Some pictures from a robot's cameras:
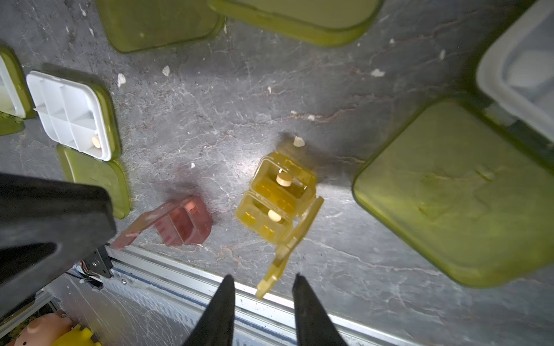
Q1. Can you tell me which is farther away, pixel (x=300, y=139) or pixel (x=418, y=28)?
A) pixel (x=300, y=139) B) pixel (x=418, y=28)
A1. A

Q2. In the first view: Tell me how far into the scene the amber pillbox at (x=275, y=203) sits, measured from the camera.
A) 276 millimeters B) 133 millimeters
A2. B

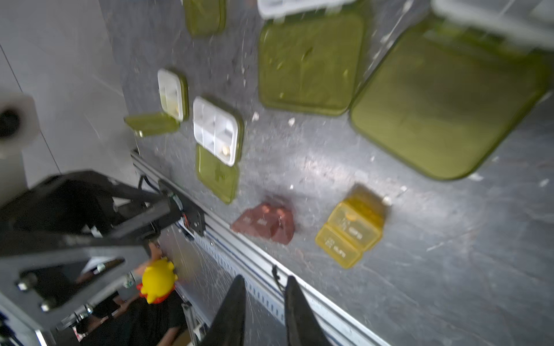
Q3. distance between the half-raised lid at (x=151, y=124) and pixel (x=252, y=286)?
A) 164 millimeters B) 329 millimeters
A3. B

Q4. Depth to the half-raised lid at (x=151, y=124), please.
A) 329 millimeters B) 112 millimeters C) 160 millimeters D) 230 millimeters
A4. A

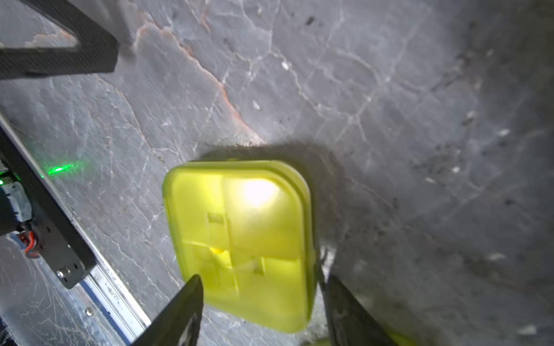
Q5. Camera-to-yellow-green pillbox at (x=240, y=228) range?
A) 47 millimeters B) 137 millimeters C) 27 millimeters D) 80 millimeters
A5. D

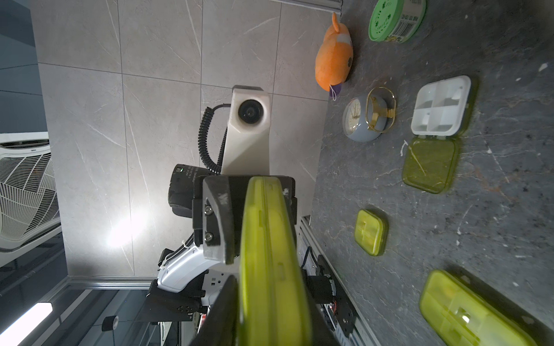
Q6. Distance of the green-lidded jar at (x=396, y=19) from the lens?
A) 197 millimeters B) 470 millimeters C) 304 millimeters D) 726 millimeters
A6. C

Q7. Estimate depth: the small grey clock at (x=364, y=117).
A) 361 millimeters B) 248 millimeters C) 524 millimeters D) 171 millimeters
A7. A

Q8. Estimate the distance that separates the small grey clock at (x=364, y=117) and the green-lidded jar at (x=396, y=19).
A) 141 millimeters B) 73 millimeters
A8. A

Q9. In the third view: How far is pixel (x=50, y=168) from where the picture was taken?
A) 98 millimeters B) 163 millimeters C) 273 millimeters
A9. B

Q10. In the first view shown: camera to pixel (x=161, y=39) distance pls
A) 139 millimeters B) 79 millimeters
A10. A

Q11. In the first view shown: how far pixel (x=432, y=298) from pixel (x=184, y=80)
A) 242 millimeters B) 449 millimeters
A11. A

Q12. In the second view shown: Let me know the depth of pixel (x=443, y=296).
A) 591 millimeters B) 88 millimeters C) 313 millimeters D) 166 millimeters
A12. D

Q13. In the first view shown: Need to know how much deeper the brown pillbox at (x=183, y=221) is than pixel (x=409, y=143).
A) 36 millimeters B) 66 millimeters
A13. B

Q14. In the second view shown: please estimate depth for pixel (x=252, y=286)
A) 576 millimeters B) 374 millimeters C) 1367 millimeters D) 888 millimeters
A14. B

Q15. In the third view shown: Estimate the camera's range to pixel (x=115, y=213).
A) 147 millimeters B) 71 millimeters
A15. A

